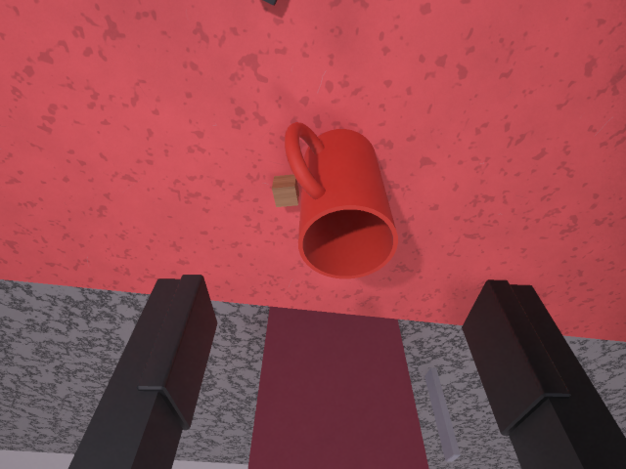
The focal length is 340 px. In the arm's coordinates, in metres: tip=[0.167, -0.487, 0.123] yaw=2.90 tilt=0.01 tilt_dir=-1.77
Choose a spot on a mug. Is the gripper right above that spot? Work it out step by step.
Mug: at (342, 188)
Going straight down, the gripper lands at: (328, 97)
Gap right in the picture ≈ 0.008 m
Gap up in the picture ≈ -0.026 m
Picture right, in the arm's axes = (cos(yaw), sin(yaw)) = (cos(2.90), sin(2.90)) = (-0.971, 0.239)
Picture up, in the arm's axes = (-sin(yaw), cos(yaw)) = (-0.239, -0.971)
Move = gap right * picture right + gap up * picture up = 0.008 * (-0.971, 0.239) + (-0.026) * (-0.239, -0.971) = (-0.002, 0.027) m
Goal = tip + move = (0.167, -0.487) + (-0.002, 0.027) = (0.165, -0.460) m
Length of the move = sqrt((-0.002)^2 + 0.027^2) = 0.027 m
Lined up (within 0.02 m)? 0.027 >= 0.02, so no
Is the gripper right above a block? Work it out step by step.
Block: at (286, 191)
Going straight down, the gripper lands at: (328, 97)
Gap right in the picture ≈ -0.035 m
Gap up in the picture ≈ -0.075 m
Picture right, in the arm's axes = (cos(yaw), sin(yaw)) = (cos(2.90), sin(2.90)) = (-0.971, 0.239)
Picture up, in the arm's axes = (-sin(yaw), cos(yaw)) = (-0.239, -0.971)
Move = gap right * picture right + gap up * picture up = -0.035 * (-0.971, 0.239) + (-0.075) * (-0.239, -0.971) = (0.052, 0.064) m
Goal = tip + move = (0.167, -0.487) + (0.052, 0.064) = (0.219, -0.423) m
Length of the move = sqrt(0.052^2 + 0.064^2) = 0.082 m
Lined up (within 0.02 m)? 0.082 >= 0.02, so no
